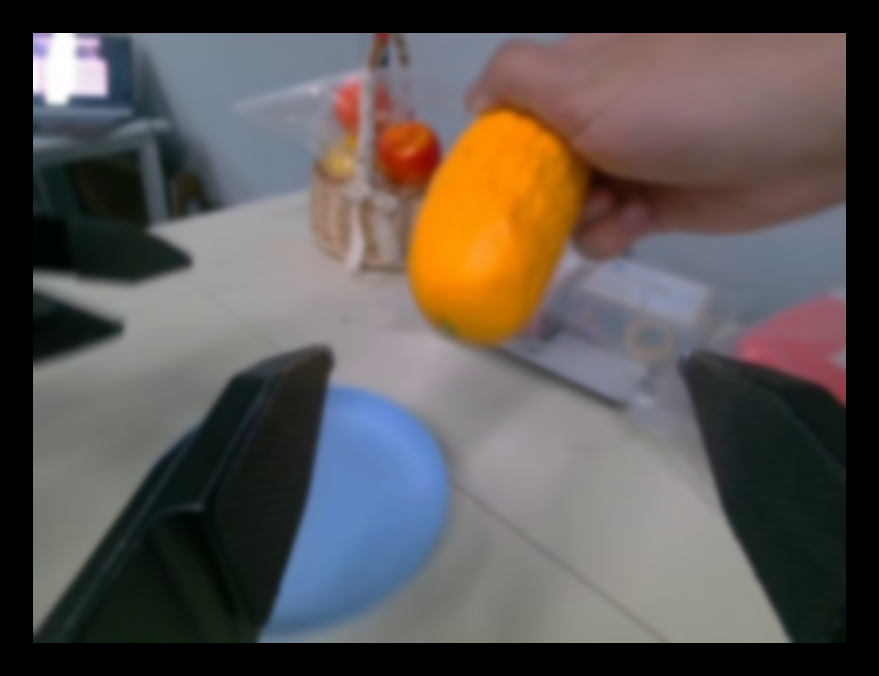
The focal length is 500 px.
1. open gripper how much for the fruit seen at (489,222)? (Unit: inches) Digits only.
1.8
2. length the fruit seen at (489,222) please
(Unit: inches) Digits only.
2.8
